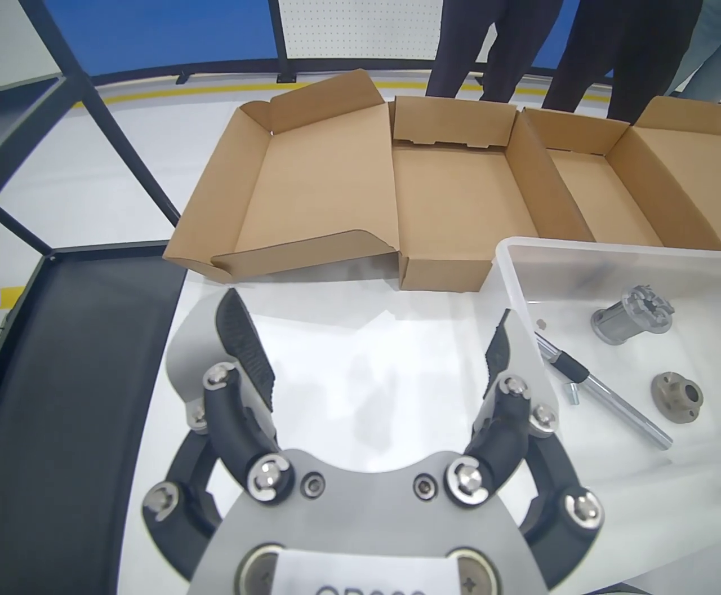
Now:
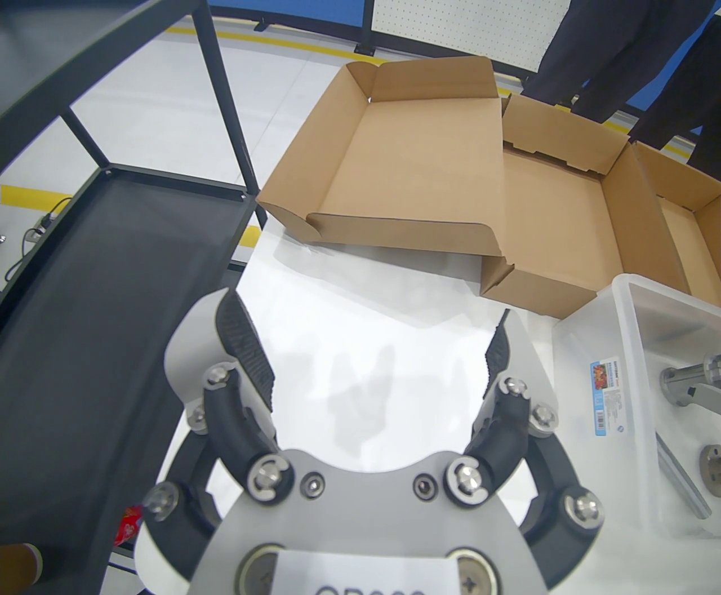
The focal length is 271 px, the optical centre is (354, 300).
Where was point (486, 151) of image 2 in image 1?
[376, 157]
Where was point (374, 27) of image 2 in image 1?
[289, 55]
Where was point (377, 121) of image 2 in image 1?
[280, 153]
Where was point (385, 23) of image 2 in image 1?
[299, 49]
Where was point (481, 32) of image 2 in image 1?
[390, 35]
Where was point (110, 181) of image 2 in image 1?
[56, 266]
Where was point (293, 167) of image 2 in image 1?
[200, 217]
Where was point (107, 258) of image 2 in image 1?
[67, 339]
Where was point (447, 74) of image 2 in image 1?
[331, 95]
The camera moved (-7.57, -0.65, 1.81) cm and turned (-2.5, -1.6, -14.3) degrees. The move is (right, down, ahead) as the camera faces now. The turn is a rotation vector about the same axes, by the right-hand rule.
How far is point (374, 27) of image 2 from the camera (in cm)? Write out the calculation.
In image 1: (289, 55)
Lens distortion: too large to triangulate
Estimated depth ~ 142.3 cm
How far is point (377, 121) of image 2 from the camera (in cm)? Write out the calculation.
In image 1: (280, 153)
Lens distortion: small
Corrected for the turn = (280, 153) rotated by (2.5, 1.6, 14.3) degrees = (327, 125)
Parallax in x = 327 - 377 = -50 px
Pixels from centre = 327 - 354 = -27 px
Depth = (focal length * move right - pixels from centre * move ahead) / parallax = (271 * (-7.57) - (-27) * 1.81) / (-50) = (-2051.47 - (-48.87)) / (-50) = -2002.6 / (-50) = 40.1 cm
